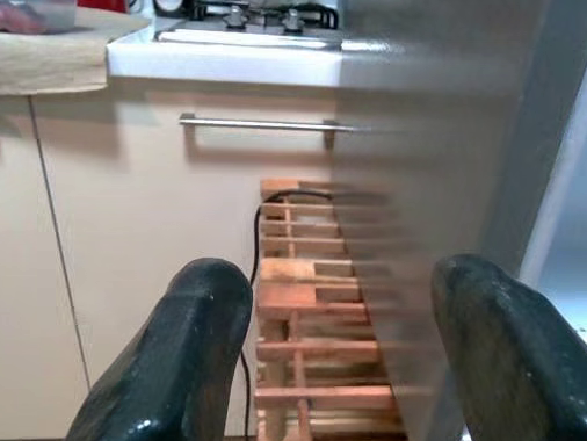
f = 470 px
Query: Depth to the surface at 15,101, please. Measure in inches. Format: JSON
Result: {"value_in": 22.3}
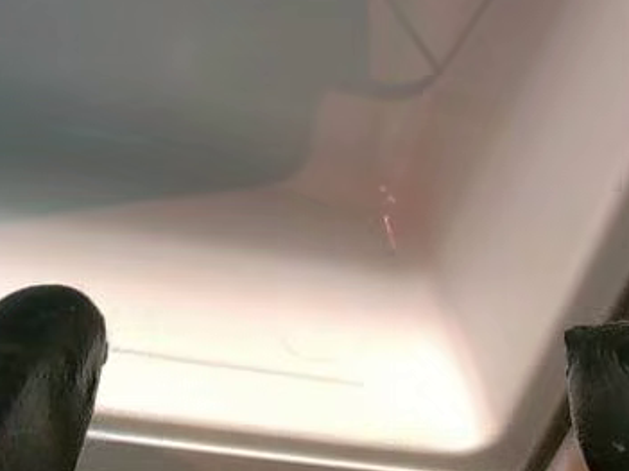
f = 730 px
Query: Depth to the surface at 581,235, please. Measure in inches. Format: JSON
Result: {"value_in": 8.3}
